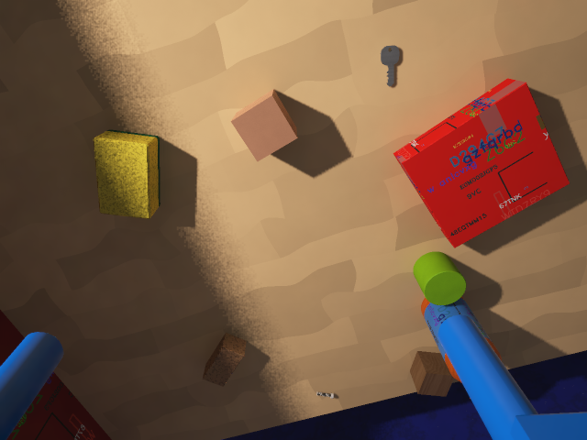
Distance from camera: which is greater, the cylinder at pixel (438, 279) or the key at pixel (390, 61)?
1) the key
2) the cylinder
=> 2)
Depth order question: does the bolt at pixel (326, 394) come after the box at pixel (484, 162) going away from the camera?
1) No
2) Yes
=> 2)
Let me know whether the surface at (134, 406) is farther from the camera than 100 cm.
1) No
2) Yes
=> 1)
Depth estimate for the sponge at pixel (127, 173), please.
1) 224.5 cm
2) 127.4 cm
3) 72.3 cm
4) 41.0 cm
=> 4)
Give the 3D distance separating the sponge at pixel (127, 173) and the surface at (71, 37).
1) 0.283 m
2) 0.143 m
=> 2)
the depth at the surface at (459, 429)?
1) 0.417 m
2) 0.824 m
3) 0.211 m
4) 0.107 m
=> 2)
